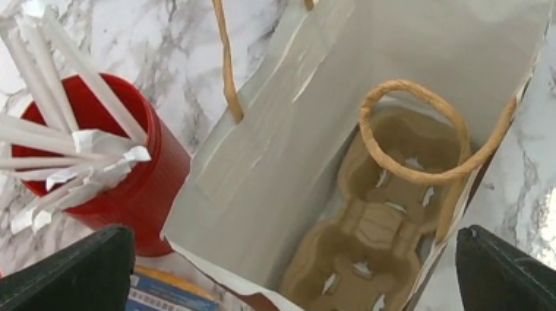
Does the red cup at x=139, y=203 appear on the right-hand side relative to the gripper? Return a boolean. false
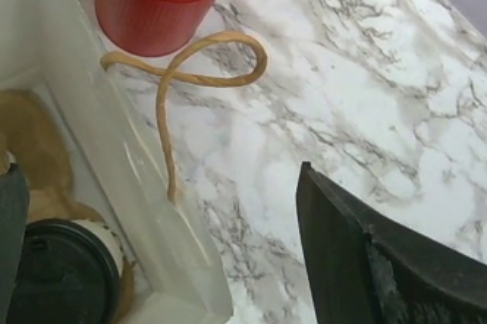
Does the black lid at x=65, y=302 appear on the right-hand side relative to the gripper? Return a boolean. false
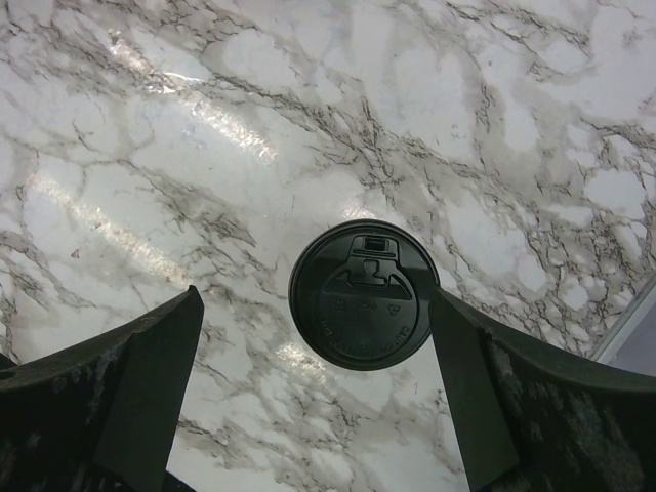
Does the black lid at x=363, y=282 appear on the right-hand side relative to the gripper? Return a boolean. true
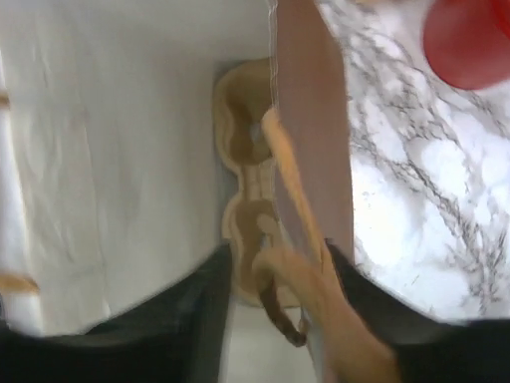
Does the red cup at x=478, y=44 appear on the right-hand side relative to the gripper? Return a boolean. true
